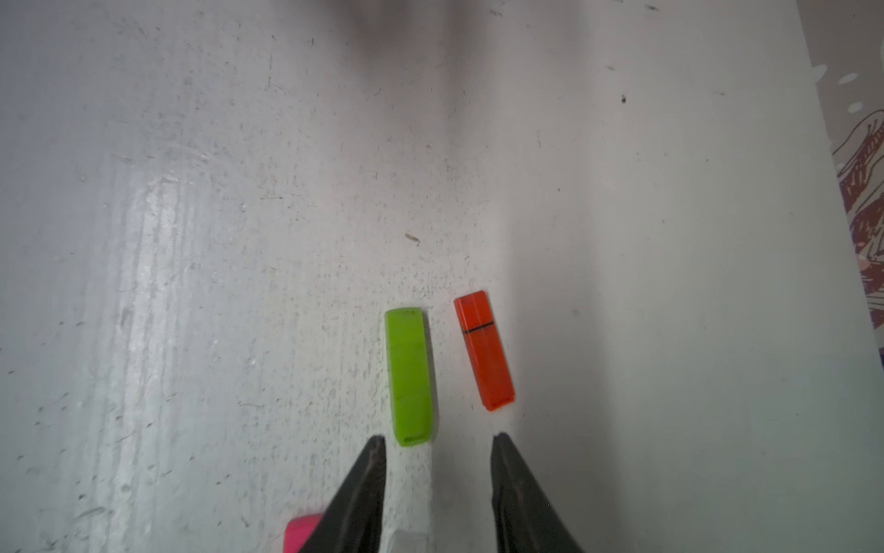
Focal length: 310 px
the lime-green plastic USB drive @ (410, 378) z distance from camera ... 144mm
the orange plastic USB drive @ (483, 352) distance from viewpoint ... 158mm
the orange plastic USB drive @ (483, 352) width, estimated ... 18mm
